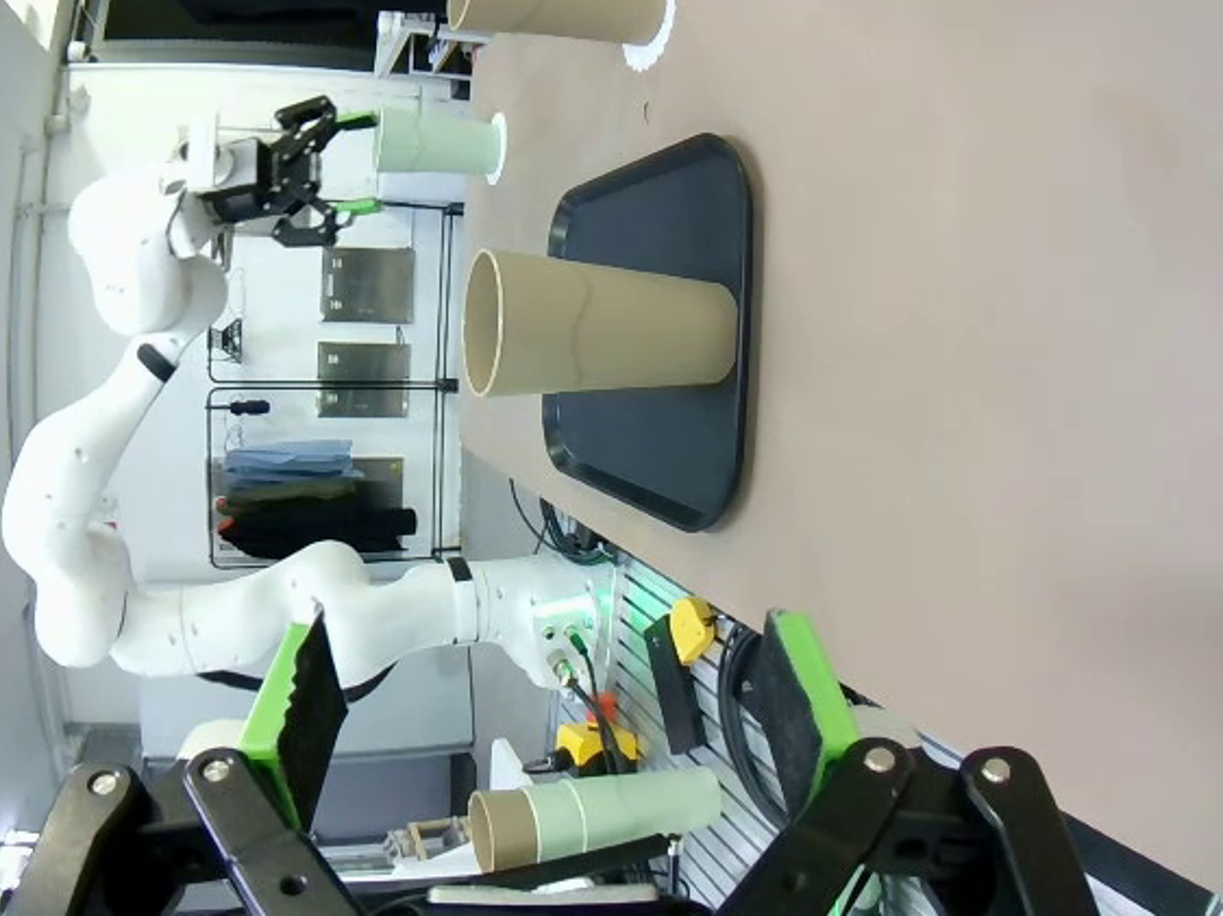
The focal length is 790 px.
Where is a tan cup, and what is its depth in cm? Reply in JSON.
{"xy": [553, 327], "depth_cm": 42.7}
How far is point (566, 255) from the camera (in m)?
0.748
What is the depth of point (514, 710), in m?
4.122
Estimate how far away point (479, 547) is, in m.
4.178
